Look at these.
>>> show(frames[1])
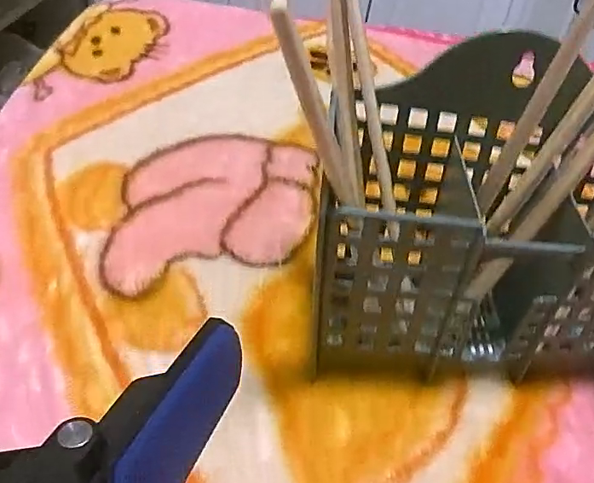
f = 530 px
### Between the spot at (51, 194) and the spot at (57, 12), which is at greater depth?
That would be the spot at (57, 12).

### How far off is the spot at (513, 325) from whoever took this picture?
Close to 9.5 in.

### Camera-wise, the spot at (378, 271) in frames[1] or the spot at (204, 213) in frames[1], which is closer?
It looks like the spot at (378, 271) in frames[1] is nearer.

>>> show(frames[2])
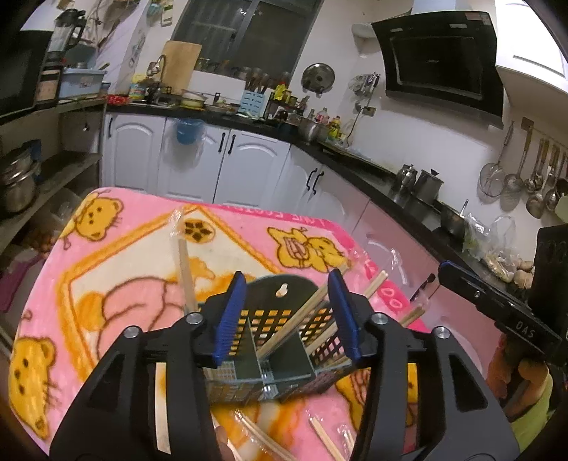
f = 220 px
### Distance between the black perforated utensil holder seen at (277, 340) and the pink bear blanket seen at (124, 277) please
Looks like 10.5 in.

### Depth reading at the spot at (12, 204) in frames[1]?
Approximately 13.1 in.

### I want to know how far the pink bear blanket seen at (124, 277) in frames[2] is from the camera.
That's 11.2 in.

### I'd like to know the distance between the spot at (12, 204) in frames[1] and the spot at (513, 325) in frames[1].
About 12.9 in apart.

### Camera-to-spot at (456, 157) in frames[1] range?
I'd say 9.2 in.

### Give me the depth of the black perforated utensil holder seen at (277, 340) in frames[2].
8.3 in.

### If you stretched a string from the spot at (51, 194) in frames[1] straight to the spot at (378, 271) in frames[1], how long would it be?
Estimated: 9.9 in.

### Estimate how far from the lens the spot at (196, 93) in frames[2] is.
That's 54.6 in.

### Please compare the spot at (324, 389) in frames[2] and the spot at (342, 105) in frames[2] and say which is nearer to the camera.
The spot at (324, 389) in frames[2], by the look of it.

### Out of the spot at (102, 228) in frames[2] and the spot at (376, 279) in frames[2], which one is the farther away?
The spot at (102, 228) in frames[2], by depth.

